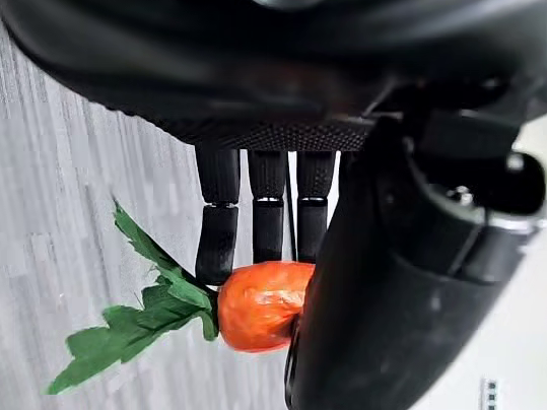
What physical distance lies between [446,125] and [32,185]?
878mm

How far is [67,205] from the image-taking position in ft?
2.589

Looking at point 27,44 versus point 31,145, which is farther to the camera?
point 31,145

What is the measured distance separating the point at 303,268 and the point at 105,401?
3.155 ft

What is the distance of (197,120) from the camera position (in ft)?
0.280

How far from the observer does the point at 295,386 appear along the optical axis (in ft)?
0.273

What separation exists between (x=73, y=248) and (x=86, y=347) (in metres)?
0.773

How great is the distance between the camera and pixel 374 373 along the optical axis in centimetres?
6.6

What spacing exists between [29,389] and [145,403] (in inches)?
13.89

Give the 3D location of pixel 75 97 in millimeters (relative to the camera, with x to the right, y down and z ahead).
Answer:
(-485, -262, 827)

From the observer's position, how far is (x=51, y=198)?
76.0 centimetres

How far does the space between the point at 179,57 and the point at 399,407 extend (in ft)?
0.293

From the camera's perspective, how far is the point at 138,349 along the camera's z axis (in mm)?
143

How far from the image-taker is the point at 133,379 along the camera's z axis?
0.909 m

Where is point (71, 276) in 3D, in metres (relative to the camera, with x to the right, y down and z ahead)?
(-0.487, 0.175, 0.783)

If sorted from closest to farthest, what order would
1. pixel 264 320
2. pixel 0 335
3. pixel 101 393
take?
pixel 264 320 → pixel 0 335 → pixel 101 393

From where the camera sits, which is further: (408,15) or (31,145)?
(31,145)

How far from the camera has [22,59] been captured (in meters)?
0.732

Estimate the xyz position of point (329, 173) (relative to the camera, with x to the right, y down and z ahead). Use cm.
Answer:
(2.8, -1.6, 15.0)

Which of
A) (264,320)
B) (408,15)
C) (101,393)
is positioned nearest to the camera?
(408,15)

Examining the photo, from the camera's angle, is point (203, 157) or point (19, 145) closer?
point (203, 157)

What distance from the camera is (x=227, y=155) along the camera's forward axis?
150 mm

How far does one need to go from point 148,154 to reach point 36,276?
45.5 centimetres
